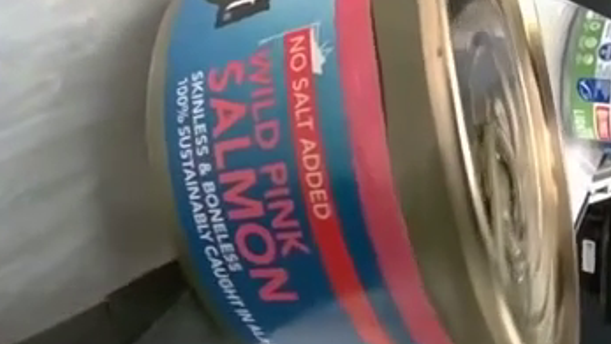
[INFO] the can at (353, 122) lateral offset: 14 millimeters left
